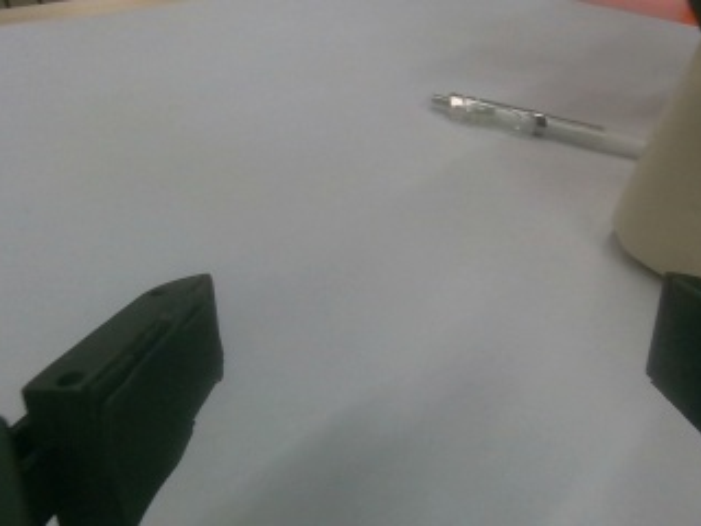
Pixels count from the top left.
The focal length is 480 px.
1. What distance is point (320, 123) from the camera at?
25.1 centimeters
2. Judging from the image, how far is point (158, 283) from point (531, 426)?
13.5 centimeters
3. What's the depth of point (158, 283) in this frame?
17.5 centimeters
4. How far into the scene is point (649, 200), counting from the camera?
16.4 centimeters
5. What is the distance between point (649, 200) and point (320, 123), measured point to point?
16.0 centimeters
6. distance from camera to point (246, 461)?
13.2 centimeters
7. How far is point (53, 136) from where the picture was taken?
23.6 centimeters
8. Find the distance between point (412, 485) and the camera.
12.7 centimeters
